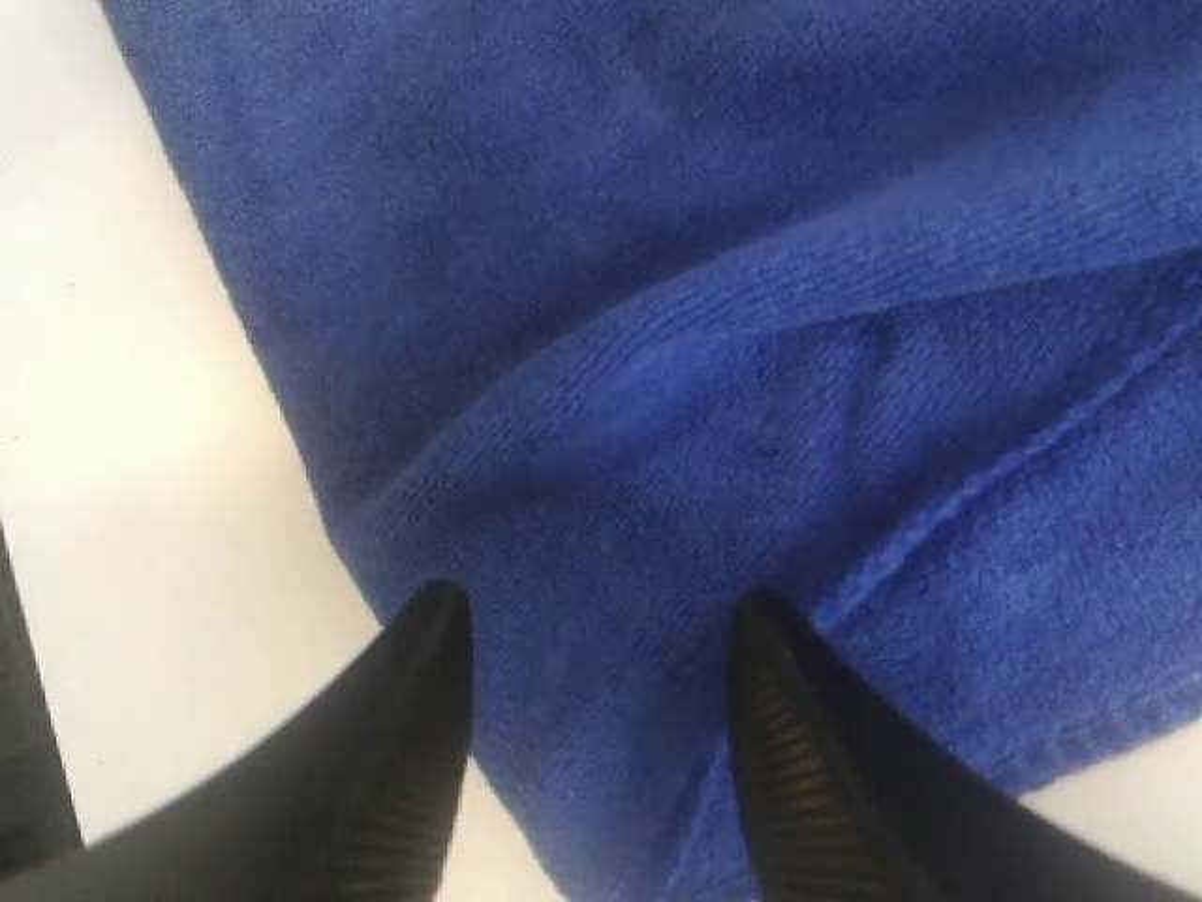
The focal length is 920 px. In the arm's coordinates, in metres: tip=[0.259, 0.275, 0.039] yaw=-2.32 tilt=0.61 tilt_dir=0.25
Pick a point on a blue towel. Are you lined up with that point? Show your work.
Blue towel: pixel (652, 309)
Going straight down, the gripper lands at: (636, 635)
Error right in the picture ≈ 0.005 m
Error up in the picture ≈ 0.046 m
Picture right, in the arm's axes = (cos(yaw), sin(yaw)) = (cos(-2.32), sin(-2.32)) = (-0.681, -0.732)
Picture up, in the arm's axes = (-sin(yaw), cos(yaw)) = (0.732, -0.681)
Move = error right · picture right + error up · picture up = 0.005 · (-0.681, -0.732) + 0.046 · (0.732, -0.681) = (0.030, -0.035) m
Goal = tip + move = (0.259, 0.275) + (0.030, -0.035) = (0.289, 0.240) m
Distance to move = √(0.030² + (-0.035)²) = 0.046 m
Lined up (within 0.02 m)? 0.046 ≥ 0.02, so no
